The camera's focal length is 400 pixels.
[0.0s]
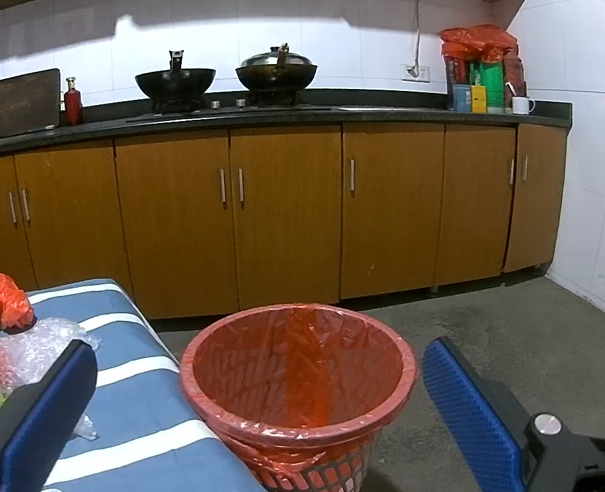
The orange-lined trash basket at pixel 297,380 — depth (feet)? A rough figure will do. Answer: 2 ft.
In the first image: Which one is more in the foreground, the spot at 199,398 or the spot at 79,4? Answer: The spot at 199,398 is nearer.
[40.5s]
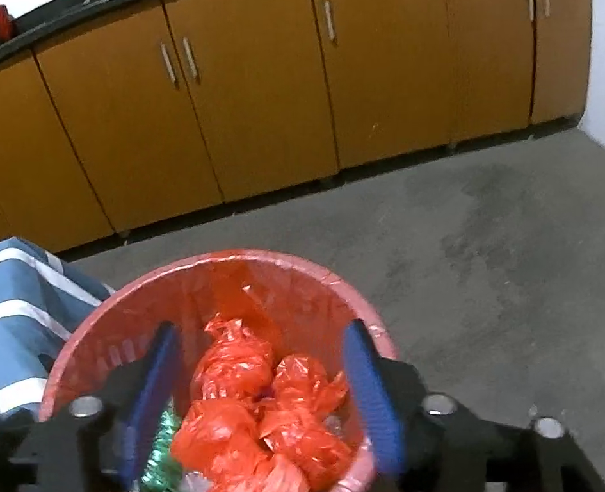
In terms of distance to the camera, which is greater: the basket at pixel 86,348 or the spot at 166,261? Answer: It would be the spot at 166,261.
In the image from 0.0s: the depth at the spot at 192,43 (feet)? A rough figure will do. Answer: Around 5 ft.
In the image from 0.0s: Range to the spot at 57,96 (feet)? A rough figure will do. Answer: 5 ft, roughly.
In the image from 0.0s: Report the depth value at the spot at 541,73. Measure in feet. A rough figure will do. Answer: The depth is 5 ft.
